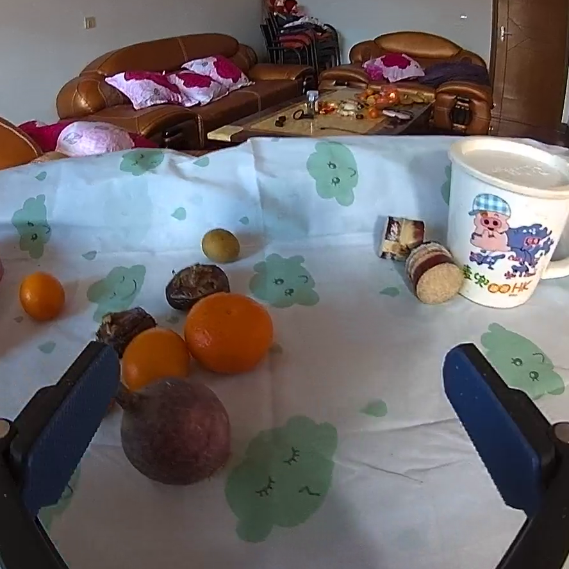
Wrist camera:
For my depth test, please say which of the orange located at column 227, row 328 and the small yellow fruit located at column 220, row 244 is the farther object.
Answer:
the small yellow fruit
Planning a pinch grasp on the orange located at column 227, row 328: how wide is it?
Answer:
around 4.7 centimeters
